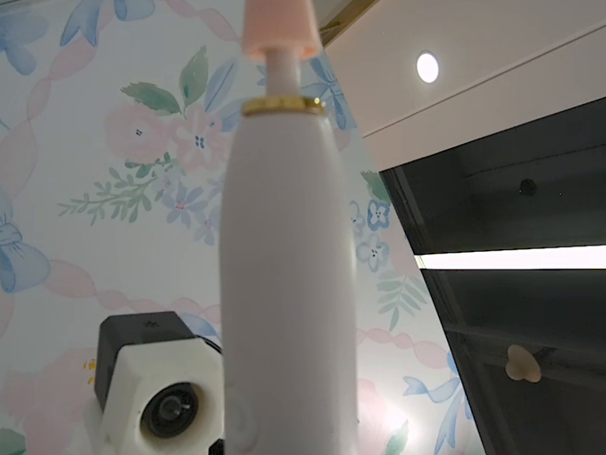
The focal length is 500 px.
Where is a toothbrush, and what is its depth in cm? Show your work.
Position in the image: (287, 249)
Endpoints: (223, 200), (346, 197)
Apparent size = sqrt((346 - 223)^2 + (200 - 197)^2) = 123 px
Real size ≈ 2.0 cm
Depth = focal length * real size / apparent size = 500 * 2.0 / 123 = 8.1 cm
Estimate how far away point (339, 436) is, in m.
0.078
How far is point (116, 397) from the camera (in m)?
0.157
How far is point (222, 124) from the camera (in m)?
0.767
